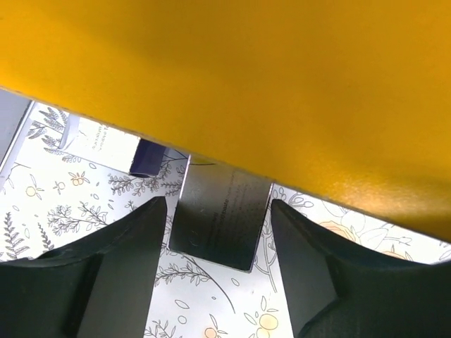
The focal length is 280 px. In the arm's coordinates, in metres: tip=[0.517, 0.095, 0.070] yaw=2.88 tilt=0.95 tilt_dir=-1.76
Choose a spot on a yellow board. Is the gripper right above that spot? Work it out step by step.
Yellow board: at (307, 63)
Where the gripper would land: (217, 204)
Gap right in the image ~ 0.029 m
Gap up in the image ~ 0.031 m
Image right, in the arm's axes = (cos(yaw), sin(yaw)) = (cos(2.88), sin(2.88)) = (-0.966, 0.259)
Image up, in the arm's axes = (-sin(yaw), cos(yaw)) = (-0.259, -0.966)
Move = gap right * image right + gap up * image up = 0.029 * (-0.966, 0.259) + 0.031 * (-0.259, -0.966) = (-0.036, -0.022) m
Goal = tip + move = (0.517, 0.095) + (-0.036, -0.022) = (0.481, 0.073) m
Distance to move = sqrt((-0.036)**2 + (-0.022)**2) = 0.042 m
Lined up (within 0.02 m)? 0.042 >= 0.02, so no
